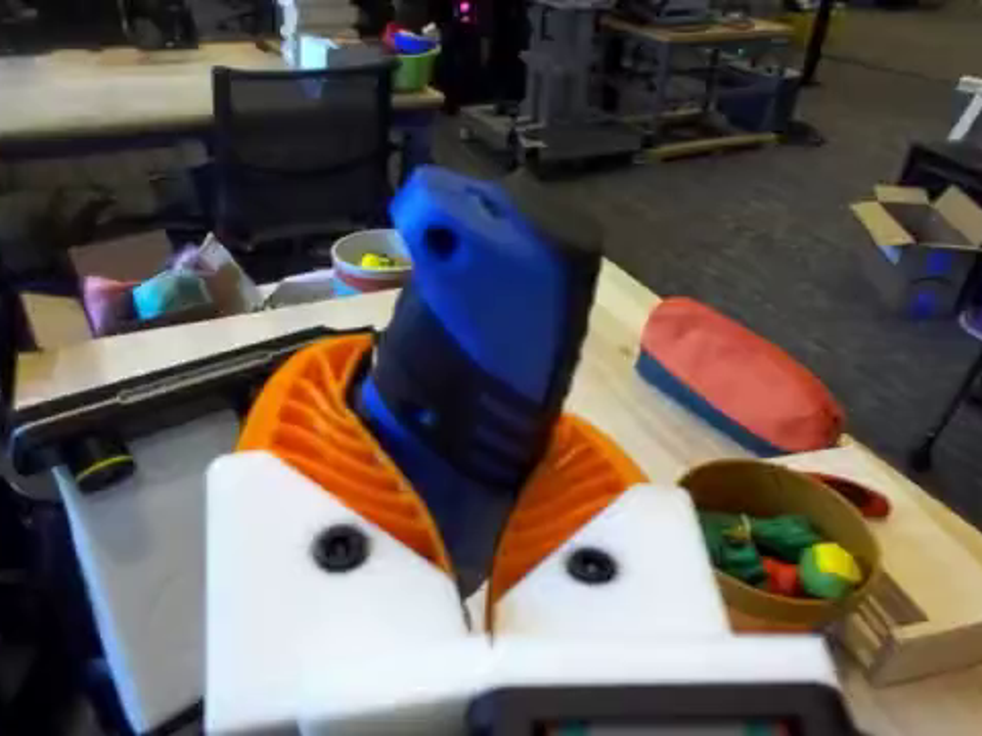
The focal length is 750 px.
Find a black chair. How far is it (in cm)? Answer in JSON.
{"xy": [297, 142], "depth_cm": 192.5}
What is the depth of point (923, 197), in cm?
317.2
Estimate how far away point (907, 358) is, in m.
2.714
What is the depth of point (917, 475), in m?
2.149
